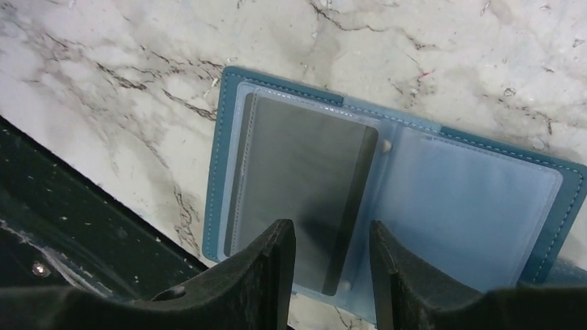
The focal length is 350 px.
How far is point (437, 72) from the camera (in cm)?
13.9
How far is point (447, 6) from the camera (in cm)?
13.2
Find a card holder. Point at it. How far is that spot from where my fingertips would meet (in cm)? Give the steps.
Where the fingertips would meet: pixel (331, 228), depth ≈ 14.9 cm
Card holder: pixel (330, 161), depth ≈ 15.8 cm
Forward = object depth - fingertip depth = 15.8 - 14.9 = 0.9 cm
Right of the fingertips ≈ -0.1 cm
Down from the fingertips ≈ -2.9 cm
Total distance = sqrt(forward^2 + right^2 + down^2) = sqrt(0.9^2 + (-0.1)^2 + (-2.9)^2) = 3.0 cm
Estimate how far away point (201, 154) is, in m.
0.179
